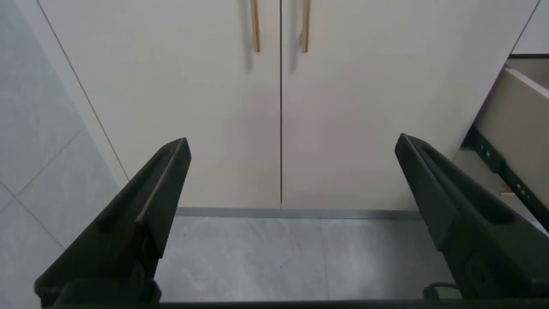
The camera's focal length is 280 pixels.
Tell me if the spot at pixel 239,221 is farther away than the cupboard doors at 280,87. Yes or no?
yes
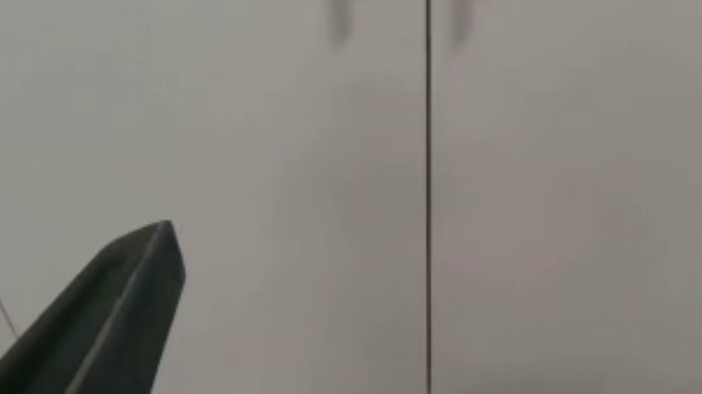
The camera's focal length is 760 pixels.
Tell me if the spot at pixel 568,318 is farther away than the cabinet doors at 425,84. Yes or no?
yes
